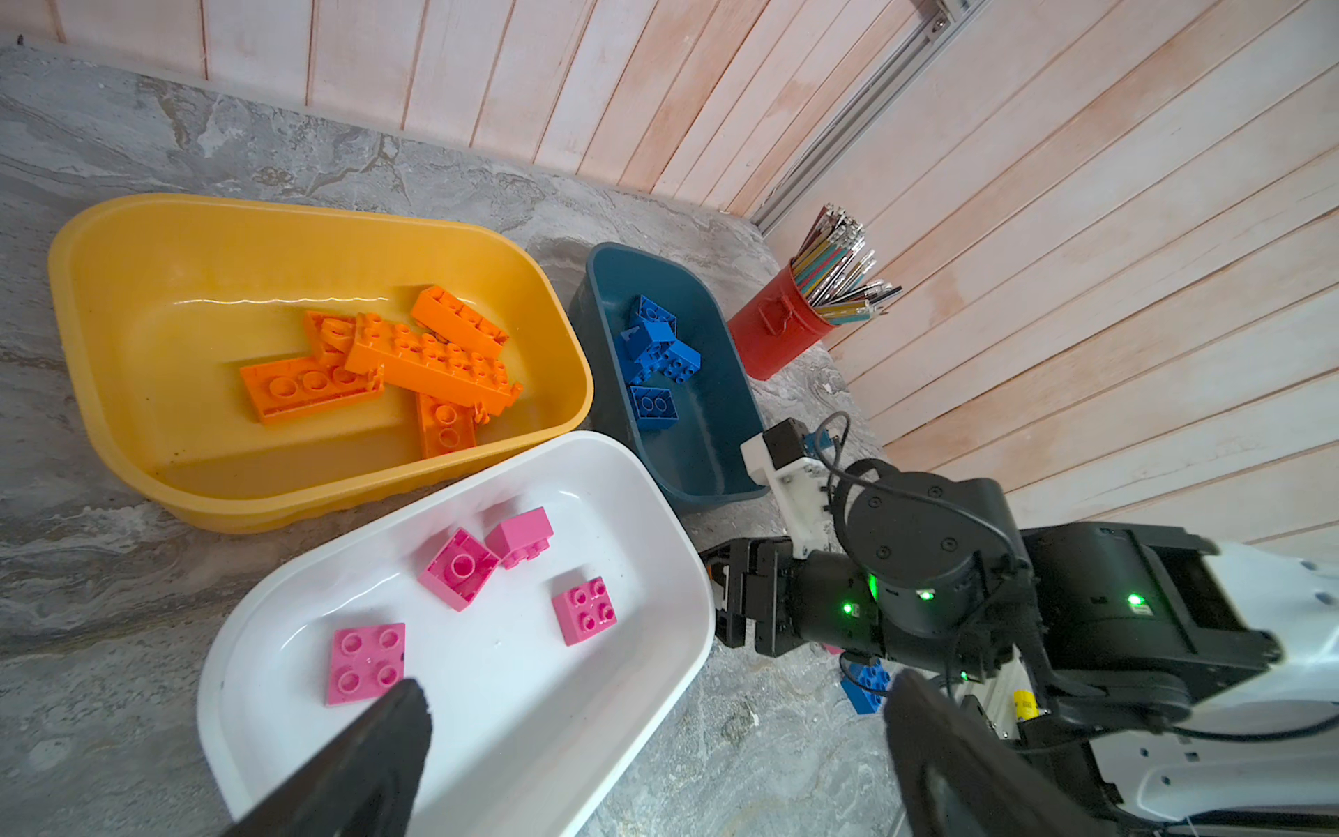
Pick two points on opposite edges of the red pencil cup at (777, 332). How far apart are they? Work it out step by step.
True size ≈ 8.5 cm
Endpoints: (752, 299), (796, 357)
Size in the image = √((796 - 752)² + (357 - 299)²) = 73 px
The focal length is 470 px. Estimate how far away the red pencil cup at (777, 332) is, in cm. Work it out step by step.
Distance from the camera = focal length · true size / size in the image = 470 · 8.5 / 73 = 54.7 cm
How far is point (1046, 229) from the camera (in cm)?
63.0
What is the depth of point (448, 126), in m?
0.48
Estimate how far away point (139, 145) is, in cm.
29.5
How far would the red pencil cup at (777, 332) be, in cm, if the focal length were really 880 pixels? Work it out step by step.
Distance from the camera = focal length · true size / size in the image = 880 · 8.5 / 73 = 102.5 cm
